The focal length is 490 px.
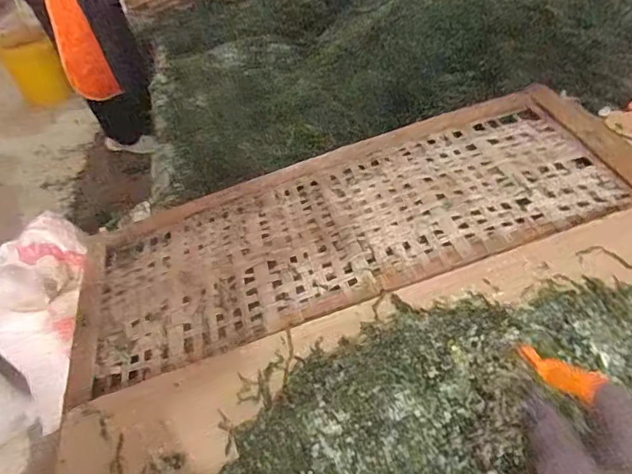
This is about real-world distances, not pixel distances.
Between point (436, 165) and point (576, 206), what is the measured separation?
0.201m

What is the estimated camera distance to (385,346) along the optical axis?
47.5 cm

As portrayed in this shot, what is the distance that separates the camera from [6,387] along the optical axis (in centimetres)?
147.5

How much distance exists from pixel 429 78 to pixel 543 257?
0.448 m

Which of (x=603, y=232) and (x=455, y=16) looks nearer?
(x=603, y=232)

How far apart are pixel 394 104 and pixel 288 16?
3.382 ft

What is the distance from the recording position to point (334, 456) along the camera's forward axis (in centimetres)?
40.9

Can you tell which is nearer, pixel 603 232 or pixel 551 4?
pixel 603 232

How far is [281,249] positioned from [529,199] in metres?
0.333

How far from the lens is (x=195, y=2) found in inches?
62.80

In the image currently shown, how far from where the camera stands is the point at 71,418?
0.558 metres

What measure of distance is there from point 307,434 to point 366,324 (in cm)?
14.1

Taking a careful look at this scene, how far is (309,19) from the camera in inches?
68.83

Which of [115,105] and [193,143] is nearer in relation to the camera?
[193,143]

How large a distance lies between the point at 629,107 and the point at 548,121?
13.8 cm

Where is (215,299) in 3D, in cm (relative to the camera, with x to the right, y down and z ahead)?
(-13.1, 8.2, 64.7)

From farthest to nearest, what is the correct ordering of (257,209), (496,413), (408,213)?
(257,209) > (408,213) > (496,413)

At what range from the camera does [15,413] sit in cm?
145.2

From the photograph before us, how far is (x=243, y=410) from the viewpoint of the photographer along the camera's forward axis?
50.8 cm

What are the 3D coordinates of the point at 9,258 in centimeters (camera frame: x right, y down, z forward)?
(-81.6, 5.9, 134.3)

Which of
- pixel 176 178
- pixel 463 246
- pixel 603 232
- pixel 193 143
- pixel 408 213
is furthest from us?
pixel 193 143

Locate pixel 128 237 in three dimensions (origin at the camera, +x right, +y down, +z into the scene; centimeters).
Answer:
(-30.4, 0.2, 80.9)

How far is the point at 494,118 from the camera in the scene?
31.23 inches
